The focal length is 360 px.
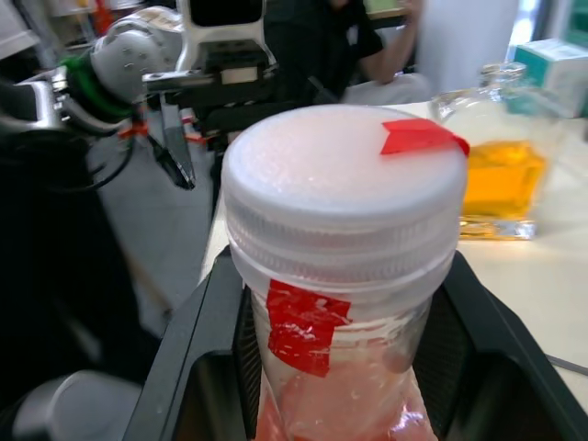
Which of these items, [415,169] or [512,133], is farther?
[512,133]

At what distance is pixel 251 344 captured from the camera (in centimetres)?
6.3

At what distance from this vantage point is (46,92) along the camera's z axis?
0.289m

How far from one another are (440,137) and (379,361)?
41mm

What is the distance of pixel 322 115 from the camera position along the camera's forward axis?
0.069m

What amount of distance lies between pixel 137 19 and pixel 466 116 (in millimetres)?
255

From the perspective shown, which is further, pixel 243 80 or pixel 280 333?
pixel 243 80

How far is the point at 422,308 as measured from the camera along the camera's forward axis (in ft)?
0.208

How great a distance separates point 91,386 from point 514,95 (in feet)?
1.535

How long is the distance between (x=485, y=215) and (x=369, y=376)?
0.283 metres

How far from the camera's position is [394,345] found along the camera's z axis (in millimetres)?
65

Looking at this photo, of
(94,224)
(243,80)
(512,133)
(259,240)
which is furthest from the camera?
(94,224)

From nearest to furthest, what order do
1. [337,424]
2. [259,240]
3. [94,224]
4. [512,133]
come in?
[259,240] < [337,424] < [512,133] < [94,224]

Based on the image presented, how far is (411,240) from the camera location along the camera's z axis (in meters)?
0.053

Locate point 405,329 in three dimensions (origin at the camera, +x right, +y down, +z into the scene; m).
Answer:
(0.019, 0.020, 0.064)

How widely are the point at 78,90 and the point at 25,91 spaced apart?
1.60 inches

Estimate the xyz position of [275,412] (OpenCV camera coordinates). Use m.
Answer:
(-0.005, 0.045, 0.083)

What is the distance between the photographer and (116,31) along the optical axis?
26.0cm

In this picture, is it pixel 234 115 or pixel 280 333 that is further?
pixel 234 115

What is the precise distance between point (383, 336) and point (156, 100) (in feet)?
0.544

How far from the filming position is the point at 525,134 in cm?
26.5

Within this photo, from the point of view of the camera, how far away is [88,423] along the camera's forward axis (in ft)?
1.125

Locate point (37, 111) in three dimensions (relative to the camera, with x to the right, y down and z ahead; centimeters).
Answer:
(-20.3, -8.2, 28.1)
